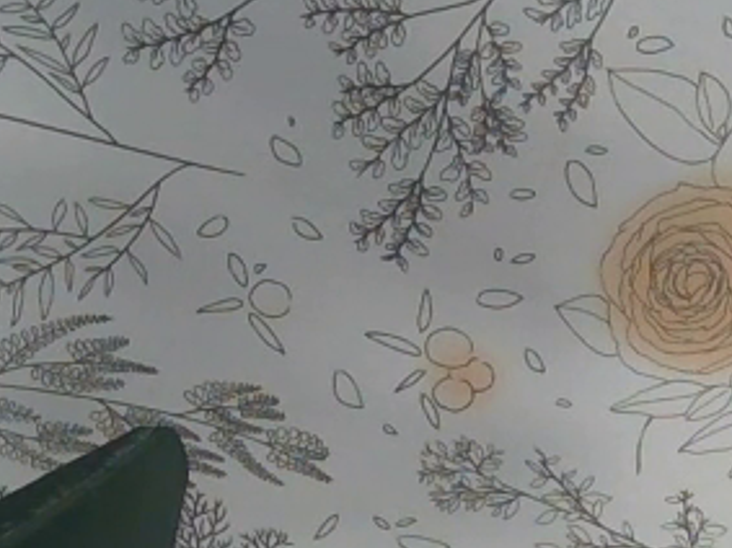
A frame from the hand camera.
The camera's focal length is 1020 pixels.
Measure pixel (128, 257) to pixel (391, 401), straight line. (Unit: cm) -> 5.9 cm or so.
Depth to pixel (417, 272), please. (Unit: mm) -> I'd say 200 mm.
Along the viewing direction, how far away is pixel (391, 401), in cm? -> Depth: 20.7 cm.
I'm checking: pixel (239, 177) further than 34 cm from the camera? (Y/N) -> N.
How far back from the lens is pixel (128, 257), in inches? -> It's roughly 8.1 in from the lens.
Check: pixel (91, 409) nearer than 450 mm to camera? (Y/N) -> Y.
